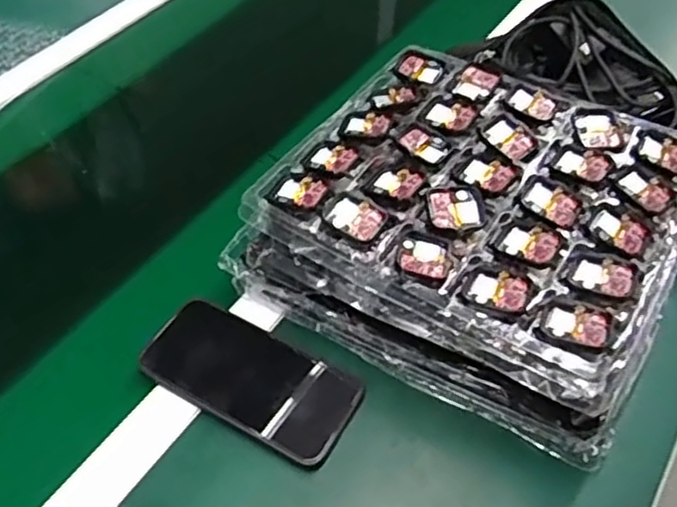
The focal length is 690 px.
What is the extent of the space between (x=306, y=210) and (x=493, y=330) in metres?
0.161

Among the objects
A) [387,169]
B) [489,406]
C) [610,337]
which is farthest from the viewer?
[387,169]

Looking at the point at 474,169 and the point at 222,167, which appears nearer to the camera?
the point at 474,169

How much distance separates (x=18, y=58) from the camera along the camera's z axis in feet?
2.653

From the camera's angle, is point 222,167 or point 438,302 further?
point 222,167

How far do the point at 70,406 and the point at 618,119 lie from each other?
19.71 inches

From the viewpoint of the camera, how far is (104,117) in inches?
52.37

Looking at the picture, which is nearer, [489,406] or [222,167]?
[489,406]

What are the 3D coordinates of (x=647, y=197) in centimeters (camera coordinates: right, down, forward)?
(22.8, -4.2, 51.3)

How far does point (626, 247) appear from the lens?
0.486 meters

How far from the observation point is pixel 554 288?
465 mm

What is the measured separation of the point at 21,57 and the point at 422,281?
60.8 centimetres

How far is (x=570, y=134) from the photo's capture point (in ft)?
1.841

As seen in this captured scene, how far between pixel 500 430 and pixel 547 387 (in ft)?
0.230

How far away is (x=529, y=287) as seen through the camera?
45.8 centimetres

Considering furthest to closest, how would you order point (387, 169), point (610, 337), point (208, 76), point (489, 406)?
point (208, 76) > point (387, 169) > point (489, 406) > point (610, 337)

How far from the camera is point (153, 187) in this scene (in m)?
1.405

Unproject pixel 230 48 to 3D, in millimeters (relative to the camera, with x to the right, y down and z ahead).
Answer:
(-211, -401, 1342)

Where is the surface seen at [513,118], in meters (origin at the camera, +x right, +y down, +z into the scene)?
(0.144, -0.112, 0.570)

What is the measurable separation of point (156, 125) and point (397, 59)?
84.5cm

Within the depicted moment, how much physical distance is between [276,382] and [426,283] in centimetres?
13.2

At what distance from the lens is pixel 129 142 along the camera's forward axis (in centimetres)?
136.1

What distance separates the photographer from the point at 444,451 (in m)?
0.485
